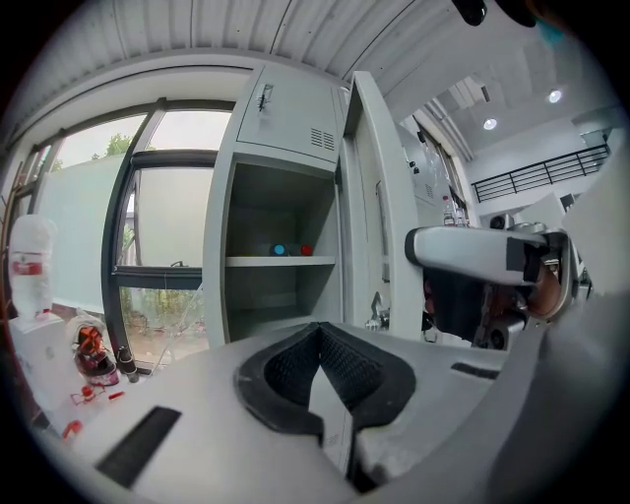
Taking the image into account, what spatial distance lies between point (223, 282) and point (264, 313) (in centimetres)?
35.9

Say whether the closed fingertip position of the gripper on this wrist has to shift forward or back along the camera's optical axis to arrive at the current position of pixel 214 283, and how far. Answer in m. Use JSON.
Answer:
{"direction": "forward", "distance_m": 0.108}

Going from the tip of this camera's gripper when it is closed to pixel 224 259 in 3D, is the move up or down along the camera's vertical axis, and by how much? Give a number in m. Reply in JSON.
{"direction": "up", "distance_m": 0.037}

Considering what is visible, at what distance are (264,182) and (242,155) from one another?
0.392ft

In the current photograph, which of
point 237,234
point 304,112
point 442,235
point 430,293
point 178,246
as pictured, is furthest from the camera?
point 178,246

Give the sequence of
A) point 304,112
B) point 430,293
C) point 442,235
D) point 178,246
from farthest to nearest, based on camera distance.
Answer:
point 178,246 → point 304,112 → point 430,293 → point 442,235

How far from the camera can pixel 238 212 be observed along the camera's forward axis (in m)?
0.597

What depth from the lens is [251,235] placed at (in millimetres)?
616

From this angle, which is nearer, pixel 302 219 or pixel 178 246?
pixel 302 219

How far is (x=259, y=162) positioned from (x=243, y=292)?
0.515 metres

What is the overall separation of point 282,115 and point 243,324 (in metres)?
0.614

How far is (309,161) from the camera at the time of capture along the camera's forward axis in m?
0.318

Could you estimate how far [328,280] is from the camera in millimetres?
413

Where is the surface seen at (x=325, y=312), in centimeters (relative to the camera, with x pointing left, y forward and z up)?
(-2.9, 42.8, -18.7)

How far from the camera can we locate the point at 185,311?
2.437 feet

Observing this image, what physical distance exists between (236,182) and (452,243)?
0.456 metres

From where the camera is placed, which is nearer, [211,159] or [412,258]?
[412,258]

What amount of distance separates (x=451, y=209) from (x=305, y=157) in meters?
0.877

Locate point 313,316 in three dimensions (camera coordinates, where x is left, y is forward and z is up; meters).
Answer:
(0.008, 0.501, -0.234)

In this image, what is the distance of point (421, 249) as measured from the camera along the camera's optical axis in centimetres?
7.8

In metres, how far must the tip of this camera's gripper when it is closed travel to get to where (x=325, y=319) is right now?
0.354

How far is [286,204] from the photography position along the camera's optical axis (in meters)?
0.573

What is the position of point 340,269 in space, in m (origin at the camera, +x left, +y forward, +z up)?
(-0.055, 0.330, -0.042)

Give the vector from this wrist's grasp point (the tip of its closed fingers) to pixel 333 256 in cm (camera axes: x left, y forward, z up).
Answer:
(-3.7, 27.3, 3.8)

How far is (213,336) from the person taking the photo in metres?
0.205

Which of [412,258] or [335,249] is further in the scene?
[335,249]

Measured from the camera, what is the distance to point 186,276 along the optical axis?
0.689 meters
